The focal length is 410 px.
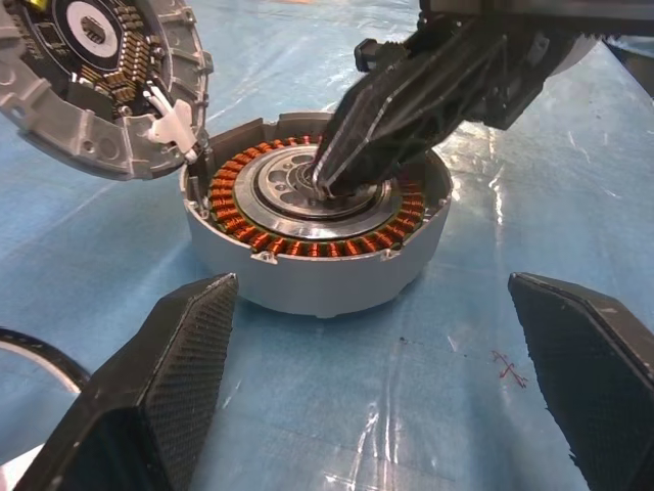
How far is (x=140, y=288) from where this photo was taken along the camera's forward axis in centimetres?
14.8

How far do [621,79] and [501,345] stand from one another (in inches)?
12.14

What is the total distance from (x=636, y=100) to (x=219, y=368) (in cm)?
34.8

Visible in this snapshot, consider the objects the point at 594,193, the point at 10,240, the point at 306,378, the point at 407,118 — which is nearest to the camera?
the point at 407,118

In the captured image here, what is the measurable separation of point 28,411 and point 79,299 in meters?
0.04

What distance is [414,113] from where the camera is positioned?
0.340 feet

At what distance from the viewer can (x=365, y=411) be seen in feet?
0.40

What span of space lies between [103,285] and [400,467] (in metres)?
0.12

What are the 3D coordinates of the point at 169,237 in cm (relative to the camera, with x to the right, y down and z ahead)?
(-6.8, -0.5, 16.9)

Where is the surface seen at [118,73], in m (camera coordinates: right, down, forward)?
(-0.063, -0.053, 0.116)

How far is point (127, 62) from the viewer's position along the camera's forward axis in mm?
119

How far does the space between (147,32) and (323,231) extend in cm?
9.0

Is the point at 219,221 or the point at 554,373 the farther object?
the point at 219,221

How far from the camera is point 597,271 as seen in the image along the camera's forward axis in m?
0.17

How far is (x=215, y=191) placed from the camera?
0.437 feet

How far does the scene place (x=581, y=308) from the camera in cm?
7.4

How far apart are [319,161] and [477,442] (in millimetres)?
92

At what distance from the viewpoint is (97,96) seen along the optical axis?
0.356 feet

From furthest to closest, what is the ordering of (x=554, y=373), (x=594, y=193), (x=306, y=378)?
1. (x=594, y=193)
2. (x=306, y=378)
3. (x=554, y=373)

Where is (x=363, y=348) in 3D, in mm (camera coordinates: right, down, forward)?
(11, 33, 137)

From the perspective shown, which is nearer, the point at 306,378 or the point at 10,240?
the point at 306,378

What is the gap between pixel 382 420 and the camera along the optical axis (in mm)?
118
